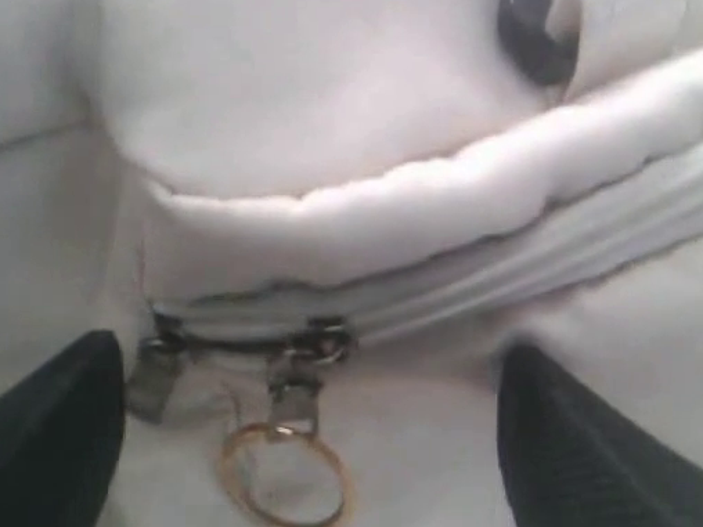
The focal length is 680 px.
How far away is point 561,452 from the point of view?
3.89 inches

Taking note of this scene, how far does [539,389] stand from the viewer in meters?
0.106

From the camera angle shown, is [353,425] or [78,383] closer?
[78,383]

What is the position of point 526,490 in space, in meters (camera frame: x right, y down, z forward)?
(0.027, 0.035, 0.111)

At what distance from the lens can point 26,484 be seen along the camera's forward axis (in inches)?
3.24

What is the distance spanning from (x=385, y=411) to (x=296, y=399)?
0.054ft

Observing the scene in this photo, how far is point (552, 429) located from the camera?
3.98 inches

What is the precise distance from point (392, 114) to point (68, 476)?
72 mm

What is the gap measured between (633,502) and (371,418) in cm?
5.2

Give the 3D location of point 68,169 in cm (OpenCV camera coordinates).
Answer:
(-4.8, -1.6, 11.3)

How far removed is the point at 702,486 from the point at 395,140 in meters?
0.061

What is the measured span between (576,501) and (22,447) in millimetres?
70

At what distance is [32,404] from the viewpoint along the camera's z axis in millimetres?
88

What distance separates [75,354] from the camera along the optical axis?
4.04 inches

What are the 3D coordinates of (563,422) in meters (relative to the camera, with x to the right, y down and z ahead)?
(0.029, 0.022, 0.098)

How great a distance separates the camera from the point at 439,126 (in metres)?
0.111

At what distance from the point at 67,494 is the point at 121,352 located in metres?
0.024

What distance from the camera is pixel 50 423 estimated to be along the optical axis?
0.288ft

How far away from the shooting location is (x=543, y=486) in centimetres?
10.5
